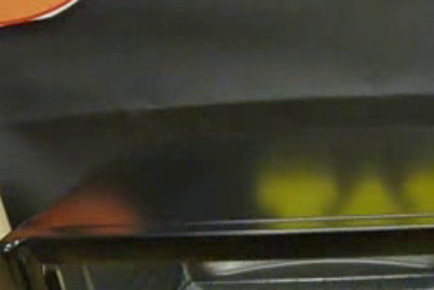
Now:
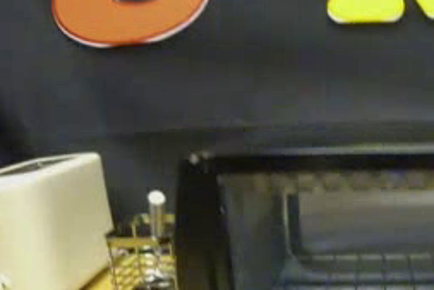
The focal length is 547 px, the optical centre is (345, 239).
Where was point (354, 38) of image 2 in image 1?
[272, 3]
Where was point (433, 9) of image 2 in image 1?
out of view
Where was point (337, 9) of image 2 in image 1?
out of view
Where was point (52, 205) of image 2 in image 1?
out of view
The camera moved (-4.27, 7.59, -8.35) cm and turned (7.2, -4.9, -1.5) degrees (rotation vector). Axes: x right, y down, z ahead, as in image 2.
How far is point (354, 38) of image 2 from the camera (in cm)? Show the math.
Match in image 1: (272, 3)
Lens distortion: too large to triangulate
Depth by eye ≈ 73.5 cm
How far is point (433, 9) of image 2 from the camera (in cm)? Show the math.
Match in image 1: out of view, so can't triangulate
Depth by eye ≈ 72.9 cm
